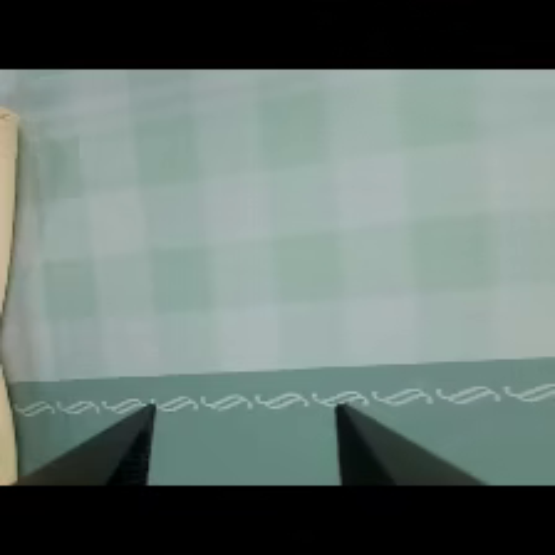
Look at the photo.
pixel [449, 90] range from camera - 0.313 meters
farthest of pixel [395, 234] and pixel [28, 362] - Pixel [28, 362]
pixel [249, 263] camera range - 0.347 meters
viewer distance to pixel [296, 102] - 0.335 meters
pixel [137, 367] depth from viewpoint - 0.369 meters
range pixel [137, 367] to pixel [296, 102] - 0.192 meters
